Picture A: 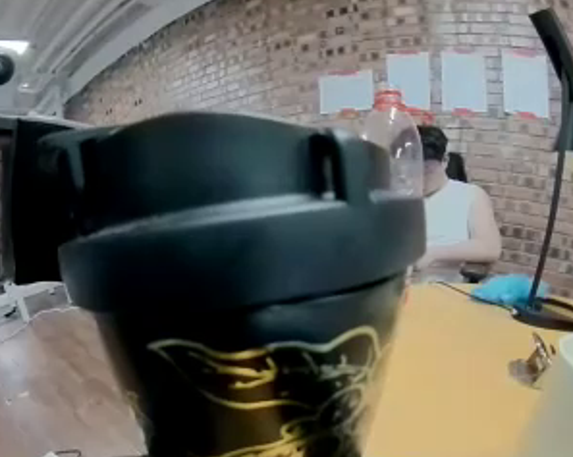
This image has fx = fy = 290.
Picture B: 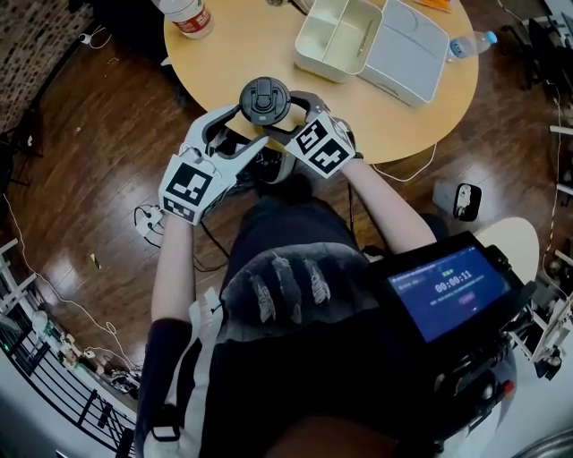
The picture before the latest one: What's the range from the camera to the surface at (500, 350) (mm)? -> about 325 millimetres
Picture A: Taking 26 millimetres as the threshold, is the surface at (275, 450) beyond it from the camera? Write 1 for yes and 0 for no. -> 1
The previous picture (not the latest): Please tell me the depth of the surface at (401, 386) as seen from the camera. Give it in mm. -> about 259 millimetres
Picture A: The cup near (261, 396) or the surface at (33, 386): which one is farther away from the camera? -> the surface at (33, 386)
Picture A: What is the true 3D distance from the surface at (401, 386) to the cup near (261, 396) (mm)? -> about 267 millimetres
